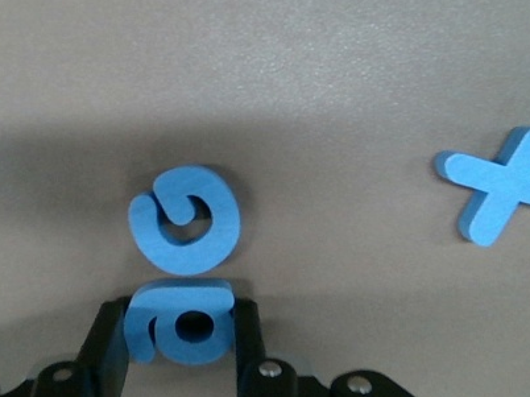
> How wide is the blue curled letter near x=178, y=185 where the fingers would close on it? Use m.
0.031m, roughly.
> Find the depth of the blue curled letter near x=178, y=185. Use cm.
14.7cm or so.
